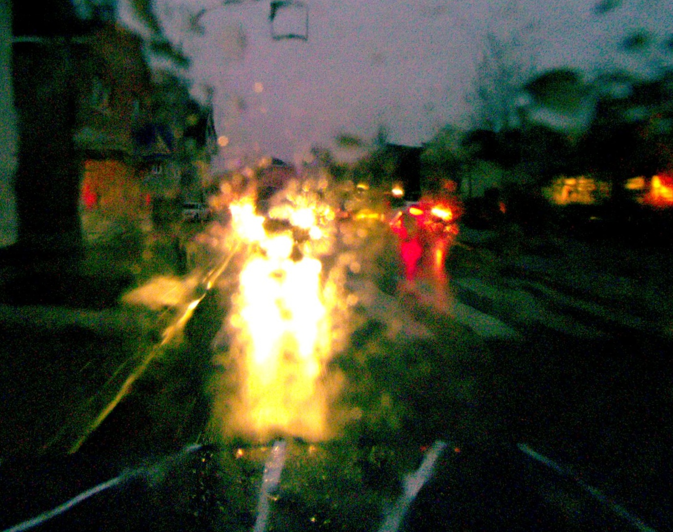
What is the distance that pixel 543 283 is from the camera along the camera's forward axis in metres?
10.2

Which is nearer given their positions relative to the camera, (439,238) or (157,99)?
(439,238)

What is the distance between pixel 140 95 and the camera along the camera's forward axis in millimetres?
19856

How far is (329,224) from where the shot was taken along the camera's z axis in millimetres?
43152

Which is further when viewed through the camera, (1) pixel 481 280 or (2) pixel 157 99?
(2) pixel 157 99

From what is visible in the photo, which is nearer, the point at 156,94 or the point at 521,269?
the point at 521,269

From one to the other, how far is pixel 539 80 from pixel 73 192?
14274 millimetres

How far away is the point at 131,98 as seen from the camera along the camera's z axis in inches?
731

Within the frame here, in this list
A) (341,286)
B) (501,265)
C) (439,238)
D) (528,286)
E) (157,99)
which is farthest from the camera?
(157,99)

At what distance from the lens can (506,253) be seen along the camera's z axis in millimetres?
13924

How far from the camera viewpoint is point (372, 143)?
89.7ft

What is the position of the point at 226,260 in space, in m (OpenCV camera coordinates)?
(-3.17, -0.18, 13.21)

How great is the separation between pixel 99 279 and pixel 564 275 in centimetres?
976

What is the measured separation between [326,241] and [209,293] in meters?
10.5

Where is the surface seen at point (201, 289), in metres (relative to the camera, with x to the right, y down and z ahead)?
(-2.61, 0.43, 8.91)

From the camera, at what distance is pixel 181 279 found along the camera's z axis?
32.0 feet

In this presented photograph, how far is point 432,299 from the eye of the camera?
8.41 m

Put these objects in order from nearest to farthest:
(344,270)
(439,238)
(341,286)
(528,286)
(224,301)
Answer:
(224,301) < (341,286) < (528,286) < (344,270) < (439,238)

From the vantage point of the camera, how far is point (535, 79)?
13.5m

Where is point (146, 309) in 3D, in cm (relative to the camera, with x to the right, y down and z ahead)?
(-299, 67, 720)

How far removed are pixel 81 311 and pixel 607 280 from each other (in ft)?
31.7

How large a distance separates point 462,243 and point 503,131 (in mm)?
5098

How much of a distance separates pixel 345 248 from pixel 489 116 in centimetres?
619
